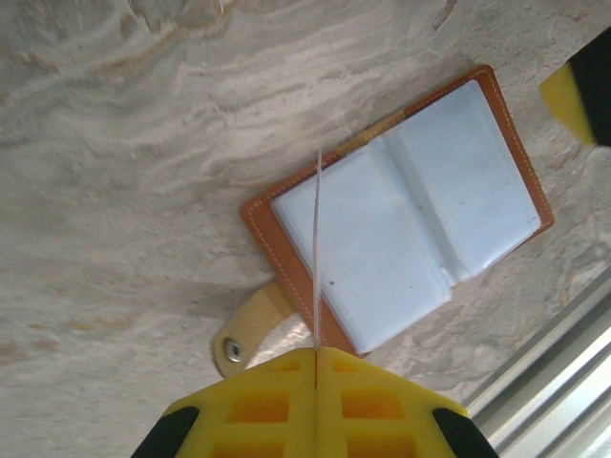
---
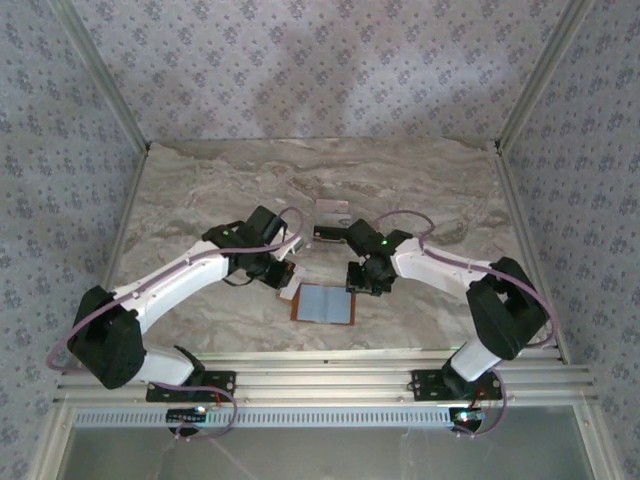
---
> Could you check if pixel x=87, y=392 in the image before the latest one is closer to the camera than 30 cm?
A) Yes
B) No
A
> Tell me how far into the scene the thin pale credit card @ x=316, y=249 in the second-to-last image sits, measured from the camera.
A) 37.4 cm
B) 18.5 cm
B
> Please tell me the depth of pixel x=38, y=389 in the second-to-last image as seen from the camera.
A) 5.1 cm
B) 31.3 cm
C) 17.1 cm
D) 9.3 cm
C
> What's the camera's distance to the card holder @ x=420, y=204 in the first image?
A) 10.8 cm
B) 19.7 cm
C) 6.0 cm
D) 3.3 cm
B
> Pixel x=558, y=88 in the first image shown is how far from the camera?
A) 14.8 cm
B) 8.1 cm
A
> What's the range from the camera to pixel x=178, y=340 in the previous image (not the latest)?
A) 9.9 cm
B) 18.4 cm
B
